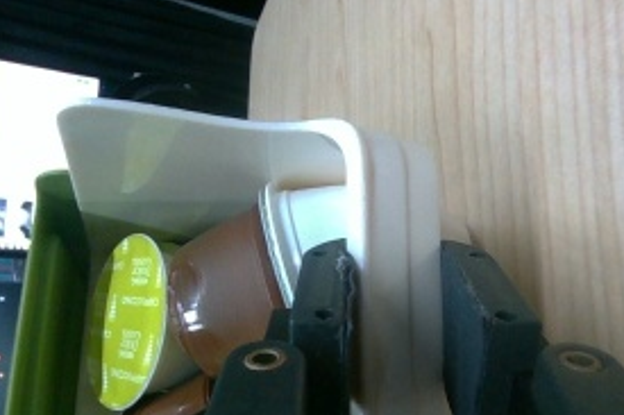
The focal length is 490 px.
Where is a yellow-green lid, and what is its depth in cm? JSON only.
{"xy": [128, 314], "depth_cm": 13.7}
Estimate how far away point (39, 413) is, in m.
0.14
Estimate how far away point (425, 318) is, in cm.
8.7
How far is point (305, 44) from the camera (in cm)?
35.1
